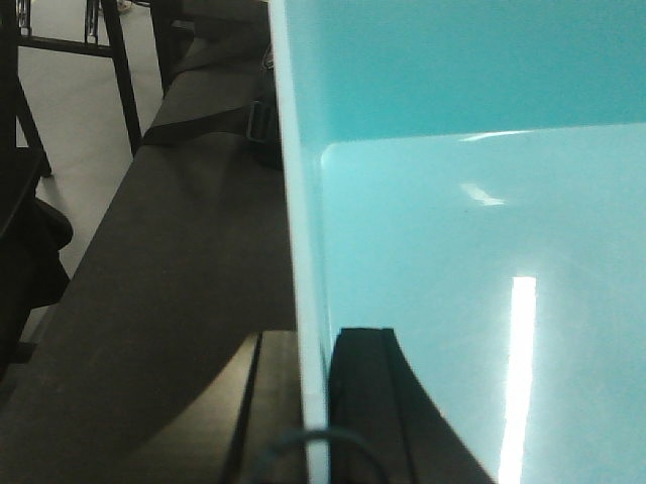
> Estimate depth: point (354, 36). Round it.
about 0.19 meters
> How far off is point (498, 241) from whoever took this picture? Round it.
about 0.20 meters
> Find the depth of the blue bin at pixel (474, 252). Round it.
about 0.20 meters
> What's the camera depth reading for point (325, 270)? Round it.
about 0.19 meters
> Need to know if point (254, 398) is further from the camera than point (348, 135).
no
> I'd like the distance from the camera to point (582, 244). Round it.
about 0.20 meters
